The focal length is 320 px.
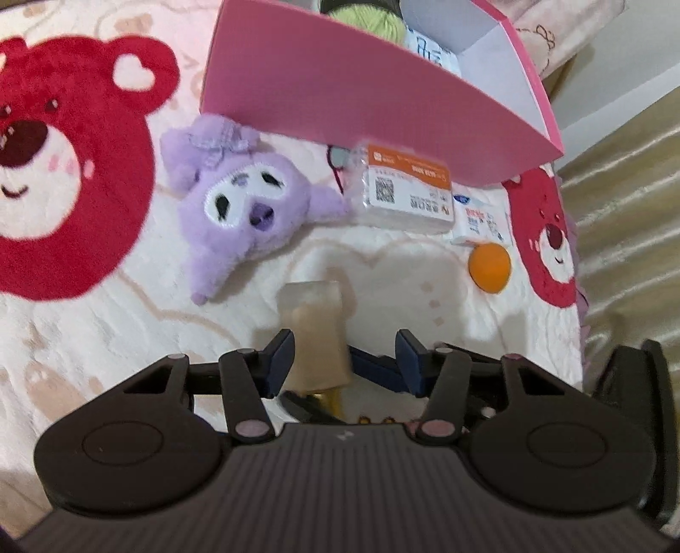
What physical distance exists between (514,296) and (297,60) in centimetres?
28.9

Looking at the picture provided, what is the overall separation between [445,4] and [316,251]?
12.12 inches

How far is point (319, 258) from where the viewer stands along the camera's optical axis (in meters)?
0.205

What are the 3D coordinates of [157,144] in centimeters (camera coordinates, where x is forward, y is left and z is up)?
(16.4, 11.9, 7.8)

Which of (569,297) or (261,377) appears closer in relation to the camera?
(261,377)

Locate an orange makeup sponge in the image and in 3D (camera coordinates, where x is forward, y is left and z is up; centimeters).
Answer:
(488, 265), at (25.3, -12.1, 0.3)

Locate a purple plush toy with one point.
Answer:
(246, 204)

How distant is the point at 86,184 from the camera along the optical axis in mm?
137

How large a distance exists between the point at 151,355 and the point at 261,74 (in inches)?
6.38

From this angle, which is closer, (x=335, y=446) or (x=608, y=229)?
(x=335, y=446)

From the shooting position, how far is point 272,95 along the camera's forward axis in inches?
6.40

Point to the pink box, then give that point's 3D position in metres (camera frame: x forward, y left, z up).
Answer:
(340, 81), at (0.153, 0.003, 0.103)

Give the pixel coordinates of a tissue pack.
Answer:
(404, 191)

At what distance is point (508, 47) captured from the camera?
25.7cm

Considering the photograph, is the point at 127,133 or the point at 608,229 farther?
the point at 608,229

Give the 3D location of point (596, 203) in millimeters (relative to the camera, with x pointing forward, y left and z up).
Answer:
(579, -599, 156)

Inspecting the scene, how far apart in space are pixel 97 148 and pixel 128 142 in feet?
0.073

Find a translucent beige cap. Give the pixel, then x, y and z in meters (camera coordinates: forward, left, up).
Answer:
(316,335), at (0.159, 0.015, -0.034)

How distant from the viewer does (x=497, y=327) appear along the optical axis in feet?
0.903

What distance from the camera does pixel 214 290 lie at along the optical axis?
14.9 cm

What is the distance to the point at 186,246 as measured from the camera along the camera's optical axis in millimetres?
165

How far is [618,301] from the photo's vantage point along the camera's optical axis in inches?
21.23

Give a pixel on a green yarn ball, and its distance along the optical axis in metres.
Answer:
(369, 18), 0.191 metres
